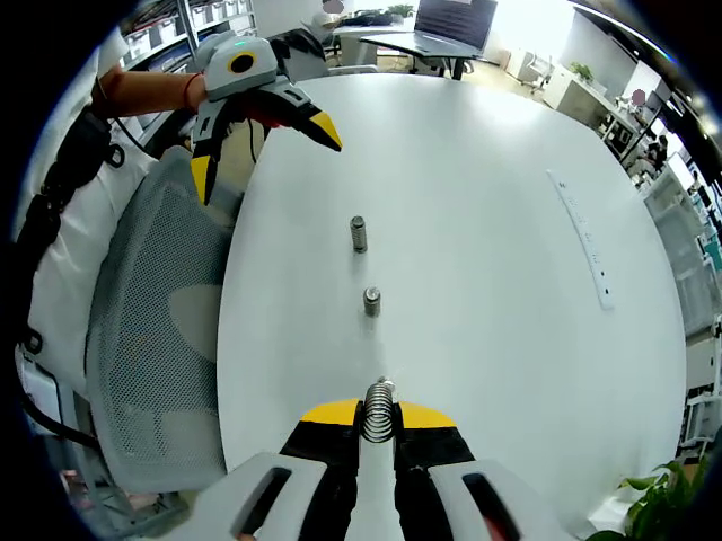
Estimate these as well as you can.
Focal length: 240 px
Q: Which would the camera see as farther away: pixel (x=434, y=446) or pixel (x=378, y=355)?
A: Pixel (x=378, y=355)
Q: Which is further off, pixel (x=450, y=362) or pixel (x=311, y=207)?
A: Pixel (x=311, y=207)
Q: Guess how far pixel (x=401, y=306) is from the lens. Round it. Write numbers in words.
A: Twenty-six centimetres
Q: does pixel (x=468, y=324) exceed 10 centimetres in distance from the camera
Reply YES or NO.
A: YES
